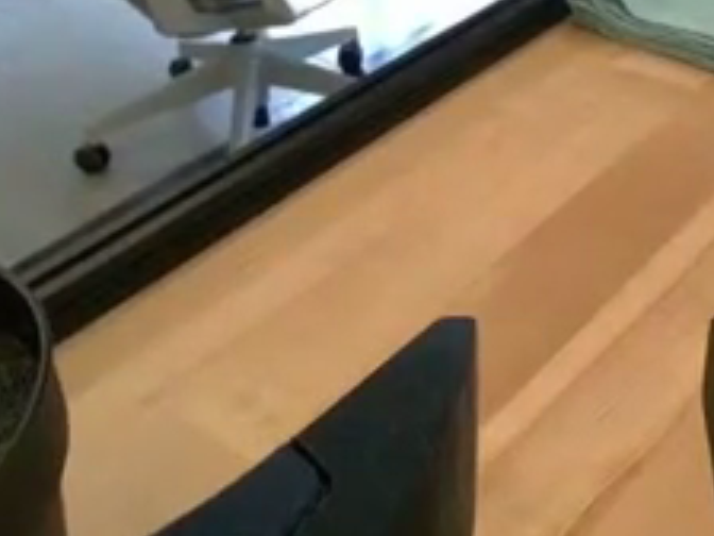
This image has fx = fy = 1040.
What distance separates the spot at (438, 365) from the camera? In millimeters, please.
93 mm

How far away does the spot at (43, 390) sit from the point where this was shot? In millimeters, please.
218 mm

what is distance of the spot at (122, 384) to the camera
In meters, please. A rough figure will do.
0.36 m

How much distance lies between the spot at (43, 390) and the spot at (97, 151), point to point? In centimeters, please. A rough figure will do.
209 cm

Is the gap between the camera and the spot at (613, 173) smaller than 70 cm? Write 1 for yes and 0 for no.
1

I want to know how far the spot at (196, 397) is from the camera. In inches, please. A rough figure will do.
14 in

